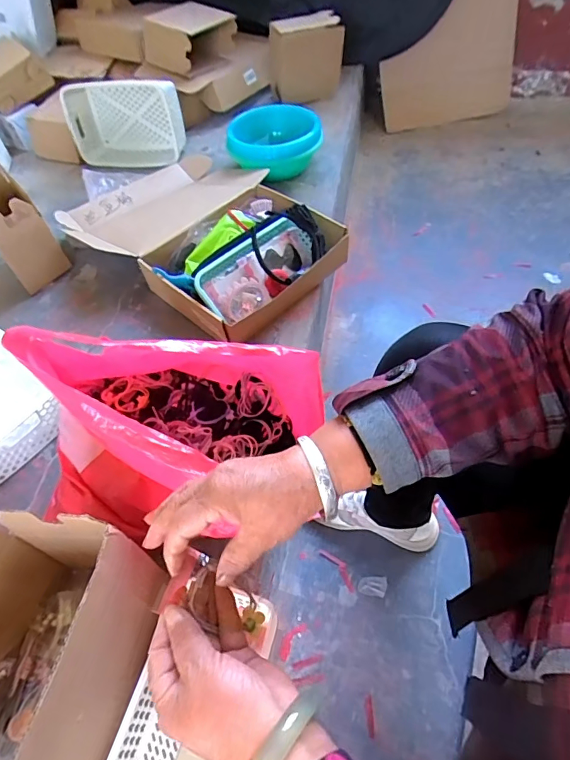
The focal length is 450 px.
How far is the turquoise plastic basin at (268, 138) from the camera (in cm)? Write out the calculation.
Endpoints: (226, 141), (322, 141)
True span: about 24.5 cm
Apparent span = 322 - 226 = 96 px
Depth = focal length * true span / apparent span = 450 * 24.5 / 96 = 114.8 cm
